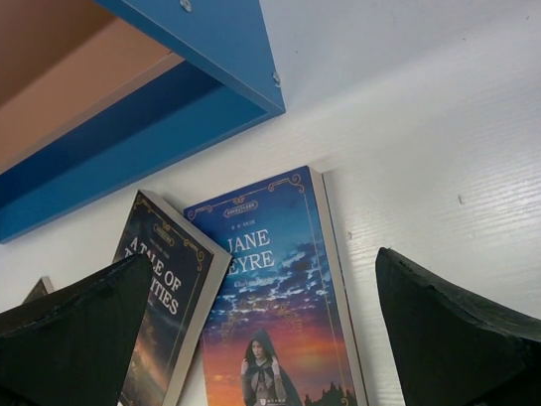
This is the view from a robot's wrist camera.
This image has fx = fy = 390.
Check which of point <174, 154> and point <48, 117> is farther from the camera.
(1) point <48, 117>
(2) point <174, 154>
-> 2
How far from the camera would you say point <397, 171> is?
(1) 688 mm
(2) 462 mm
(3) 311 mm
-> 3
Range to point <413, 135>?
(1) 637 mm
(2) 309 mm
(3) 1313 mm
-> 2
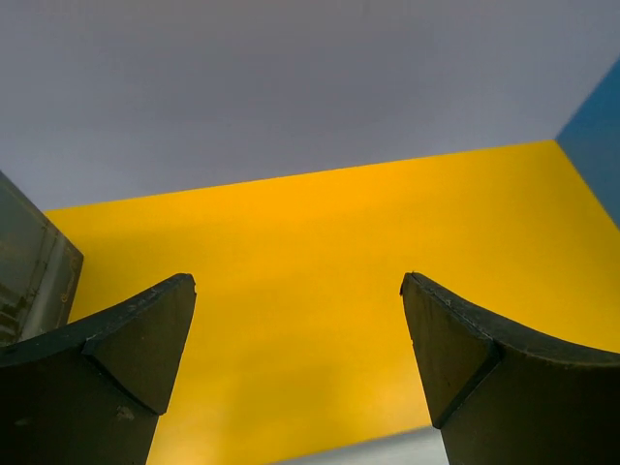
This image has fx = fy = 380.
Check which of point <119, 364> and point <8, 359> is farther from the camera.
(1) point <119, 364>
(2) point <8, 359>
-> 1
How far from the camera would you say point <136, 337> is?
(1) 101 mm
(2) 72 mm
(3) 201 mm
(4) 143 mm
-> 1
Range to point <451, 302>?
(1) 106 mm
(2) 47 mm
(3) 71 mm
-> 1
